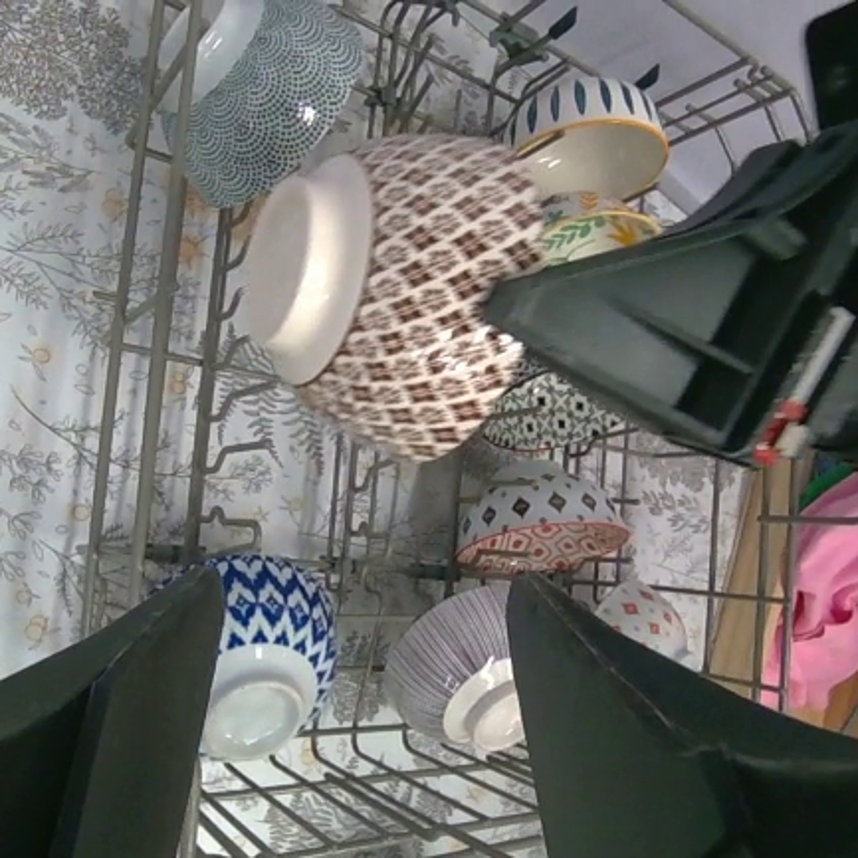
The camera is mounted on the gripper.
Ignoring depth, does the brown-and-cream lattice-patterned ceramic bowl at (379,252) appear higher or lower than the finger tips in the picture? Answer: Higher.
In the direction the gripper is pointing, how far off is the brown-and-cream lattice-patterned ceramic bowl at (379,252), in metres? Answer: 0.108 metres.
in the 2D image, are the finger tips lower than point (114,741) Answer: No.
